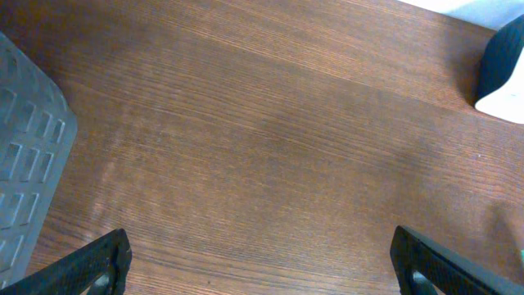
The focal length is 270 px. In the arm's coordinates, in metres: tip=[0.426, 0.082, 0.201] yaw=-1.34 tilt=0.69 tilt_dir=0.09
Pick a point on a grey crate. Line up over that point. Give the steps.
Grey crate: pixel (37, 115)
Where the gripper would land: (240, 219)
Gap right in the image ≈ -0.170 m
Gap up in the image ≈ 0.083 m
Image right, in the arm's axes = (cos(yaw), sin(yaw)) = (cos(-1.34), sin(-1.34)) = (0.229, -0.973)
Image up, in the arm's axes = (-sin(yaw), cos(yaw)) = (0.973, 0.229)
Move = gap right × image right + gap up × image up = -0.170 × (0.229, -0.973) + 0.083 × (0.973, 0.229) = (0.042, 0.184) m
Target = tip + move = (0.426, 0.082) + (0.042, 0.184) = (0.468, 0.266) m
Length of the move = √(0.042² + 0.184²) = 0.189 m
Already lined up (within 0.02 m)? 0.189 ≥ 0.02, so no
